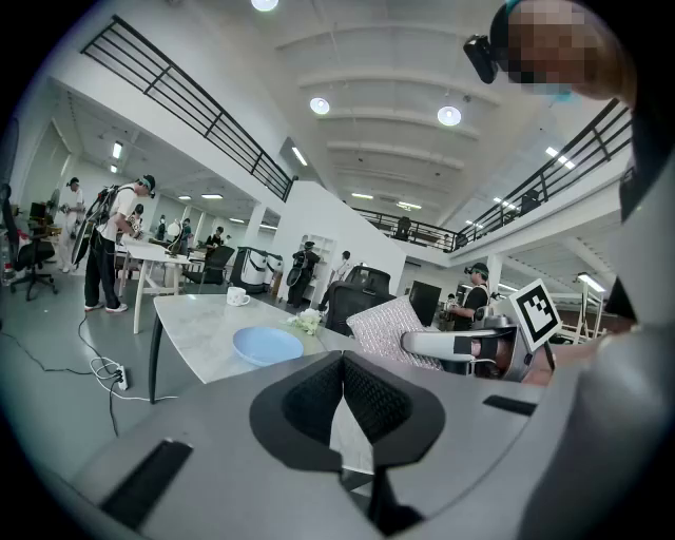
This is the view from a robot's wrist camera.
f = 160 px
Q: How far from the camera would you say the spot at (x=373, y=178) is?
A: 5.37 m
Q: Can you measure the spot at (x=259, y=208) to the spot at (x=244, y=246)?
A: 1.28 m
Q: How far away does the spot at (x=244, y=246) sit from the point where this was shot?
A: 3.60 m
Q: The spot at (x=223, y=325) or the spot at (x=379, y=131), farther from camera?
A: the spot at (x=379, y=131)
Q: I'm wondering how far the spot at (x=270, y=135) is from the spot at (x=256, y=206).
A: 2.04 m
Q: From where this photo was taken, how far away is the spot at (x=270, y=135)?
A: 3.33 m
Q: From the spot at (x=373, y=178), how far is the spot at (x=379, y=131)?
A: 1.80 m
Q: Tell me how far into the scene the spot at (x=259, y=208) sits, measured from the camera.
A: 4.08 m
